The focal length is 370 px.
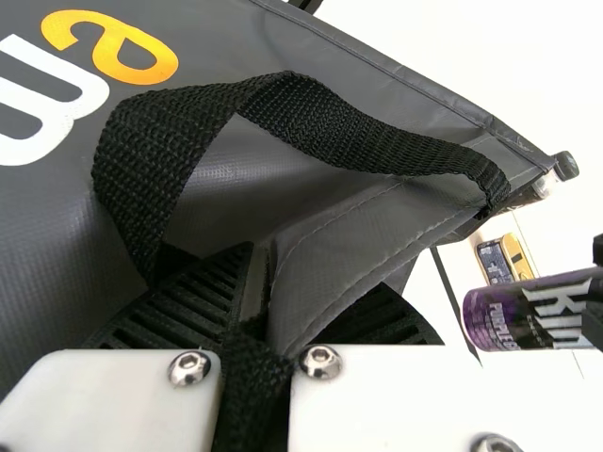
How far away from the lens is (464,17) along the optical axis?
20.19 inches

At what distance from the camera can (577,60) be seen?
62.1 cm

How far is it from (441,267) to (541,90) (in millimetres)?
411

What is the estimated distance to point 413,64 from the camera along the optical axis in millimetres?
590

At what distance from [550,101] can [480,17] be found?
0.244 m

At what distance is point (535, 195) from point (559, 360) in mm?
300

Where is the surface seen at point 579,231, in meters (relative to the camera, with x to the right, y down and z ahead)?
(0.494, 0.019, 0.645)

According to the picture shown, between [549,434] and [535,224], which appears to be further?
[535,224]

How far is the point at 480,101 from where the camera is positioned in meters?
0.748

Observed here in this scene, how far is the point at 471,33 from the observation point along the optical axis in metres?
0.559

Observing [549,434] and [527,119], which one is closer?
[549,434]

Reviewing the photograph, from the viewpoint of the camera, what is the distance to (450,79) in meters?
0.685

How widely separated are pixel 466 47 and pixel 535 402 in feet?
1.845

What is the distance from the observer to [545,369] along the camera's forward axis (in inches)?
23.28

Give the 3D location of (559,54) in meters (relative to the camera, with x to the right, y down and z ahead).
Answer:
(0.453, -0.292, 0.640)

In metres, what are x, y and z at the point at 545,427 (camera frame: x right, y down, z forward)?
(0.361, 0.305, 0.537)

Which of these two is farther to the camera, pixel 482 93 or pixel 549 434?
pixel 482 93

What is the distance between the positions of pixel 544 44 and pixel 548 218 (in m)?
0.316

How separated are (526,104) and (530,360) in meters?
0.459

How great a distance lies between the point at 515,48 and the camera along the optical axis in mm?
651

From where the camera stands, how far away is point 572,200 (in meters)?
0.648
